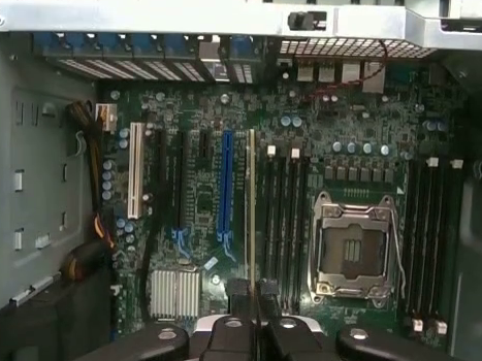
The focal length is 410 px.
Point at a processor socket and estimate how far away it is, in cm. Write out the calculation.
Location: (352, 257)
Endpoints: (350, 297), (356, 206)
Span in the image = √((356 - 350)² + (297 - 206)²) = 91 px
Actual span ≈ 8.3 cm
Distance = focal length × actual span / span in the image = 410 × 8.3 / 91 = 37.4 cm
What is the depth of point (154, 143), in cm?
37.1
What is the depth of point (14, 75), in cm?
24.8
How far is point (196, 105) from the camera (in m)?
0.368
